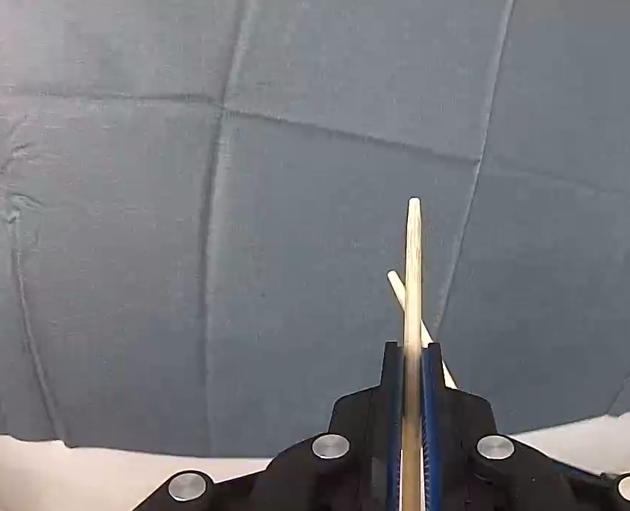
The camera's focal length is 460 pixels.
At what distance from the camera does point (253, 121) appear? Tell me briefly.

Point (253, 121) sits 31.2 centimetres from the camera.

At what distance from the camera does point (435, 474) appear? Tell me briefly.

Point (435, 474) sits 7.3 centimetres from the camera.

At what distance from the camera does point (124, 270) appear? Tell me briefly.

Point (124, 270) sits 32.9 centimetres from the camera.

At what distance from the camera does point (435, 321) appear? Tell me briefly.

Point (435, 321) sits 39.9 centimetres from the camera.

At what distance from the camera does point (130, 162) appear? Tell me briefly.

Point (130, 162) sits 30.4 centimetres from the camera.

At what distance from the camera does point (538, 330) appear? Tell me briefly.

Point (538, 330) sits 43.6 centimetres from the camera.

